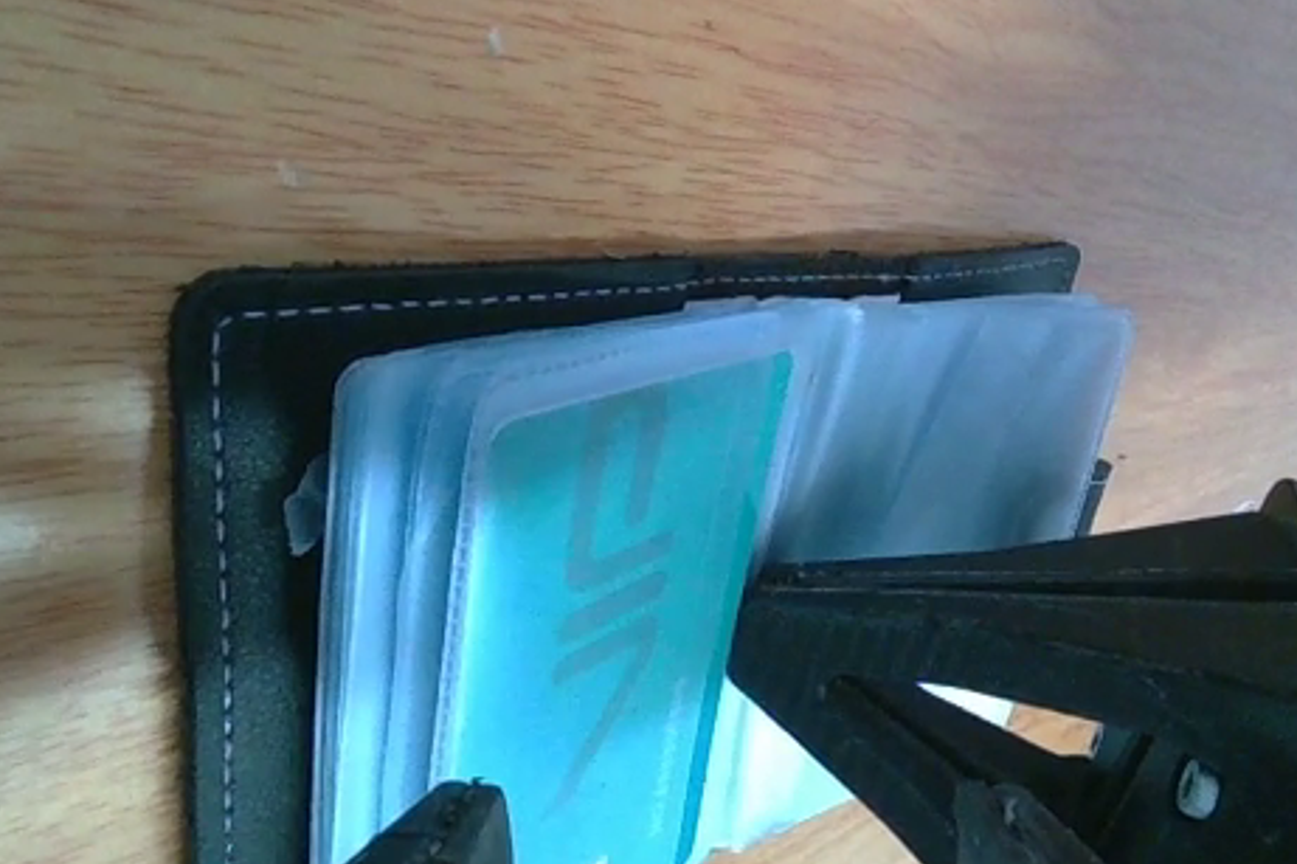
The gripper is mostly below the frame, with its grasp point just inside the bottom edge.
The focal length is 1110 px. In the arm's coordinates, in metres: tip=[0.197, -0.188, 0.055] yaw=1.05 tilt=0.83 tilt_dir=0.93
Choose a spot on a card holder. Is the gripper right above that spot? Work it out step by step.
Card holder: at (265, 341)
Going straight down, the gripper lands at: (496, 664)
Gap right in the image ~ -0.012 m
Gap up in the image ~ 0.037 m
Image right, in the arm's axes = (cos(yaw), sin(yaw)) = (cos(1.05), sin(1.05)) = (0.498, 0.867)
Image up, in the arm's axes = (-sin(yaw), cos(yaw)) = (-0.867, 0.498)
Move = gap right * image right + gap up * image up = -0.012 * (0.498, 0.867) + 0.037 * (-0.867, 0.498) = (-0.038, 0.008) m
Target = tip + move = (0.197, -0.188) + (-0.038, 0.008) = (0.159, -0.180) m
Length of the move = sqrt((-0.038)**2 + 0.008**2) = 0.039 m
Lined up (within 0.02 m)? 0.039 >= 0.02, so no
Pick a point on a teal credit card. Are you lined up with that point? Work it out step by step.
Teal credit card: at (609, 524)
Going straight down, the gripper lands at: (496, 664)
Gap right in the image ~ 0.017 m
Gap up in the image ~ 0.009 m
Image right, in the arm's axes = (cos(yaw), sin(yaw)) = (cos(1.05), sin(1.05)) = (0.498, 0.867)
Image up, in the arm's axes = (-sin(yaw), cos(yaw)) = (-0.867, 0.498)
Move = gap right * image right + gap up * image up = 0.017 * (0.498, 0.867) + 0.009 * (-0.867, 0.498) = (0.001, 0.019) m
Target = tip + move = (0.197, -0.188) + (0.001, 0.019) = (0.198, -0.169) m
Length of the move = sqrt(0.001**2 + 0.019**2) = 0.019 m
Lined up (within 0.02 m)? 0.019 < 0.02, so yes
